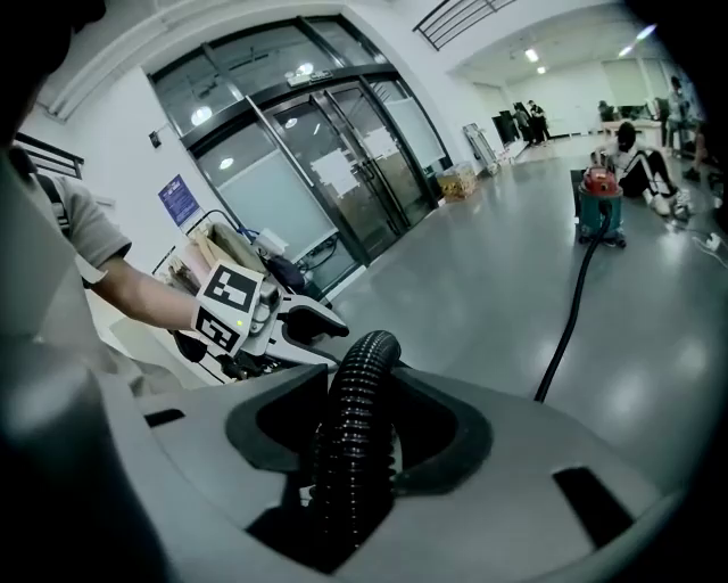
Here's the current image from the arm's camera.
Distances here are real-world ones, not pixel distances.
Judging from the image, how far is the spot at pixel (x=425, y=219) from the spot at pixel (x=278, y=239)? Roughly 7 ft.
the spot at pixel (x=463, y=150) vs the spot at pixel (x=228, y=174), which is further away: The spot at pixel (x=463, y=150) is deeper.
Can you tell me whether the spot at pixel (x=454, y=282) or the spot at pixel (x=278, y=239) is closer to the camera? I'd say the spot at pixel (x=454, y=282).
